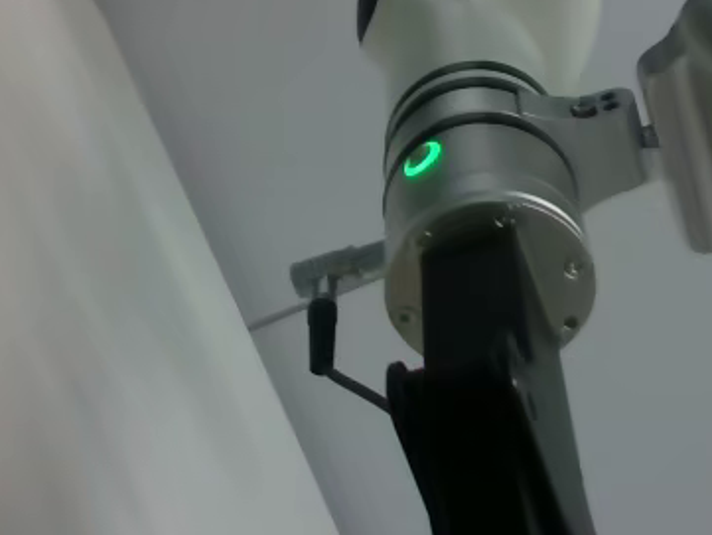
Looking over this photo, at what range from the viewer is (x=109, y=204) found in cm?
57.0

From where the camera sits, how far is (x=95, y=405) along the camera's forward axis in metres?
0.469

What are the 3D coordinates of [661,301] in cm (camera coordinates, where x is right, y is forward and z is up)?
(17.2, 66.1, -1.9)

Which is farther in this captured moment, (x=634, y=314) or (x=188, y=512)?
(x=634, y=314)

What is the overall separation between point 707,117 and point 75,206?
0.325 m

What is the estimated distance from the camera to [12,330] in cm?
43.2

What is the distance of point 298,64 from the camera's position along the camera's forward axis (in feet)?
2.259

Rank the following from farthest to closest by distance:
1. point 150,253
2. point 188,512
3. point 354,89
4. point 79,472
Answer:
point 354,89 > point 150,253 > point 188,512 > point 79,472

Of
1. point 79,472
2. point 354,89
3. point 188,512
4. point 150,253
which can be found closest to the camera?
point 79,472

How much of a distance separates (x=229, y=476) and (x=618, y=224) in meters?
0.253

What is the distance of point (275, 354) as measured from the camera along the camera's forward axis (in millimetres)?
722

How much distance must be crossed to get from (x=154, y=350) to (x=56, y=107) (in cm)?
11.8

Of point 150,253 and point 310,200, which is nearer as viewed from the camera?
point 150,253

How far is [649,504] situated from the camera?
2.243ft

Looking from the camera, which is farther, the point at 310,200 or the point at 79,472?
the point at 310,200

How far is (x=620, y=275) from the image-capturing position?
0.662 m

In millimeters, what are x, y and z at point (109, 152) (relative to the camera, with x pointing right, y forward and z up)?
(-120, 600, 56)

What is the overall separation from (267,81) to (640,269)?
238 millimetres

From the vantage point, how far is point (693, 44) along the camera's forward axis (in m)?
0.279

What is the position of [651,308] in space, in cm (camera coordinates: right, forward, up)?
(16.7, 66.3, -2.3)

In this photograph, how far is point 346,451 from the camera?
72.7cm

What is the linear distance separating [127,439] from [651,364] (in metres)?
0.317

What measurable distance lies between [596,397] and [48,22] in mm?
354
